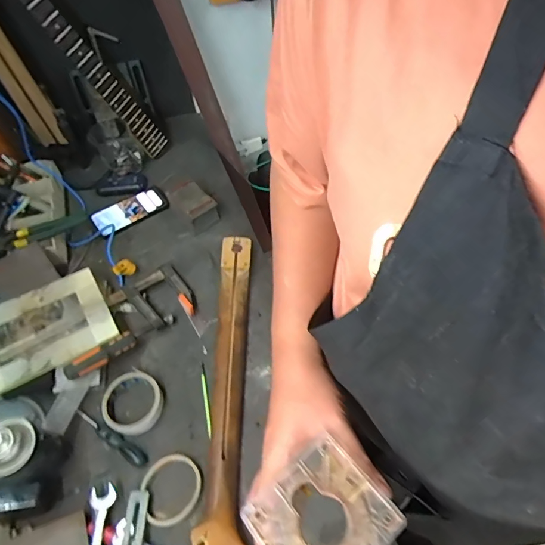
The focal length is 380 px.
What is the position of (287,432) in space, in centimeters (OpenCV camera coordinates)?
(1.3, 13.3, 32.1)

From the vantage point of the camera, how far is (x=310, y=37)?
235 mm

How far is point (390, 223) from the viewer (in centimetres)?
22.0

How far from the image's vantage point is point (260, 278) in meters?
0.747

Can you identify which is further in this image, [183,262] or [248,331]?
[183,262]

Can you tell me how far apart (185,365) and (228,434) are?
0.141 meters

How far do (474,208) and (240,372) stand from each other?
51.8 centimetres

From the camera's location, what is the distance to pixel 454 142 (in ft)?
0.580

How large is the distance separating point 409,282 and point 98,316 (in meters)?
0.567

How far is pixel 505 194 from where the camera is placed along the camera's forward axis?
0.559 ft

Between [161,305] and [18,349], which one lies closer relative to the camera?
[18,349]

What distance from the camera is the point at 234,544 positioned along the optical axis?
1.599 feet

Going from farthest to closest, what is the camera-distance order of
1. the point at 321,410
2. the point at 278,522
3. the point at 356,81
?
the point at 321,410, the point at 278,522, the point at 356,81

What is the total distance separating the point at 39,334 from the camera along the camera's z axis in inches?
25.25

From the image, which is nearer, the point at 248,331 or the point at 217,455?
the point at 217,455

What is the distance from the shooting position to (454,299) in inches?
8.39

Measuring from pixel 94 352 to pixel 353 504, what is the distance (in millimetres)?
483

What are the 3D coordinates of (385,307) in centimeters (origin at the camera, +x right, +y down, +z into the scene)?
(7.2, 2.2, 24.5)

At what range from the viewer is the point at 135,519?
515 mm

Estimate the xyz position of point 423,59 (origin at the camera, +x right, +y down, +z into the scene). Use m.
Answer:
(0.071, -0.100, 0.181)

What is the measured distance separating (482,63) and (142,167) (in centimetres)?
88.6

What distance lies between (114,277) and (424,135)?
2.202ft

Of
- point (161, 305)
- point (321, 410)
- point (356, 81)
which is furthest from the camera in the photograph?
point (161, 305)
